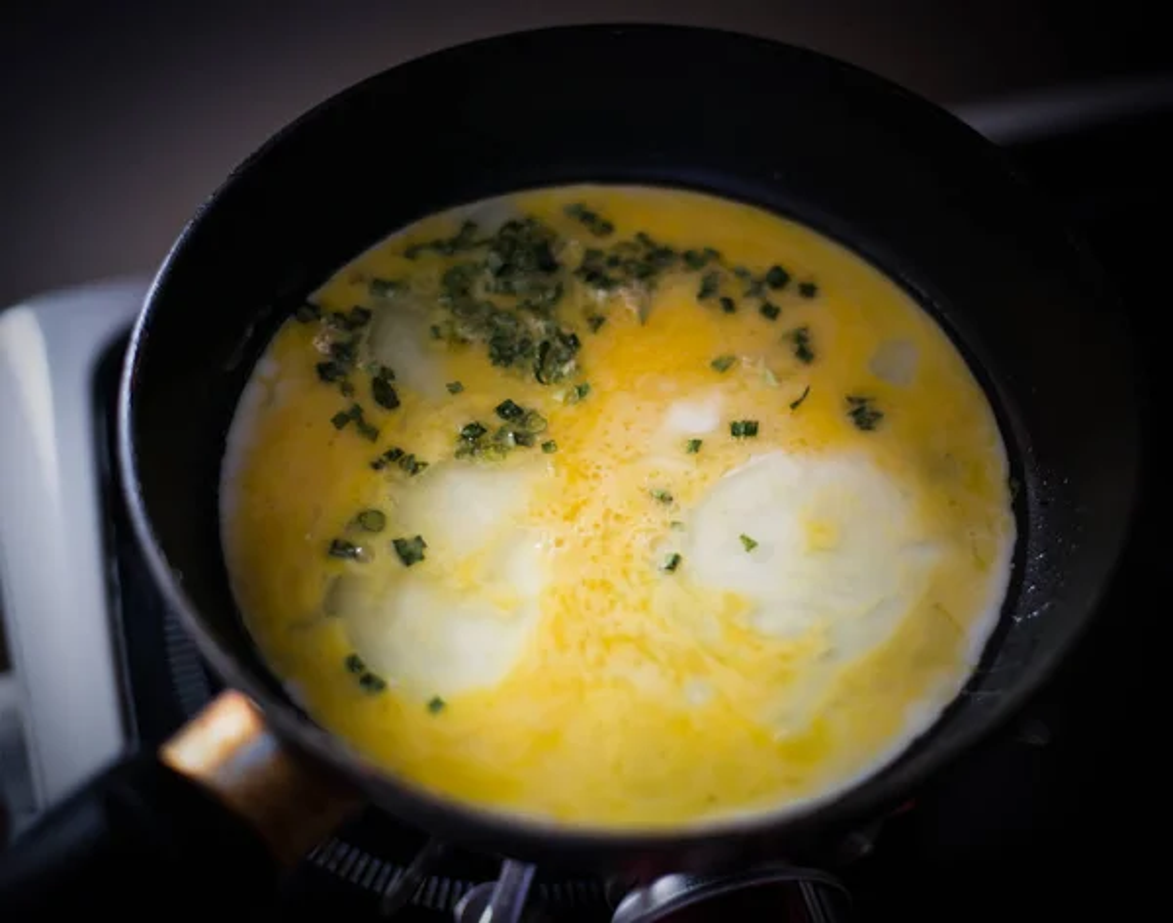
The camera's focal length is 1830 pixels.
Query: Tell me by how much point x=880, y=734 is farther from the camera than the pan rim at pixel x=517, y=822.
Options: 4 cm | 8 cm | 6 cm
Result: 8 cm
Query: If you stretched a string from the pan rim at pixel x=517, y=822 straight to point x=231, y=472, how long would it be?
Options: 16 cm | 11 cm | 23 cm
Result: 16 cm
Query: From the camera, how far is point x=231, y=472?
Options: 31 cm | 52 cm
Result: 52 cm
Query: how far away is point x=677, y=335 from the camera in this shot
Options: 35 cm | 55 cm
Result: 55 cm
